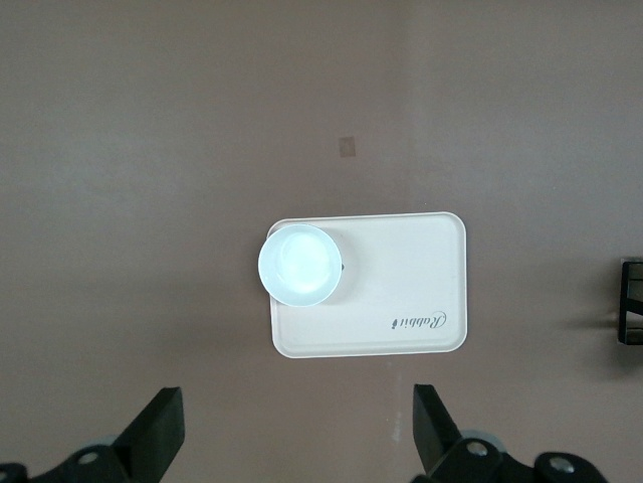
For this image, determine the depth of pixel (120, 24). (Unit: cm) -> 58.5 cm
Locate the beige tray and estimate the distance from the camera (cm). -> (402, 292), 60.9 cm
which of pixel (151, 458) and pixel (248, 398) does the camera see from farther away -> Pixel (248, 398)
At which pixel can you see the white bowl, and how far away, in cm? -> (300, 265), 59.1 cm
